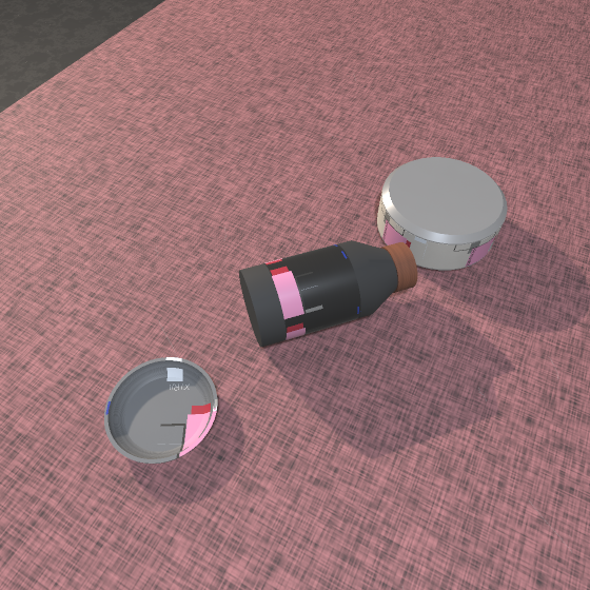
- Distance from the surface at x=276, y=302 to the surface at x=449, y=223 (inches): 5
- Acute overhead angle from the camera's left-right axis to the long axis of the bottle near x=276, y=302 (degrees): 19
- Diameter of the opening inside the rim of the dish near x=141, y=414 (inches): 2
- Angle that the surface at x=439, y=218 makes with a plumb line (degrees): 90
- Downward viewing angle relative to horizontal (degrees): 54
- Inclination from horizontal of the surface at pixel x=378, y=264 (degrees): 35
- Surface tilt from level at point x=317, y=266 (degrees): 0
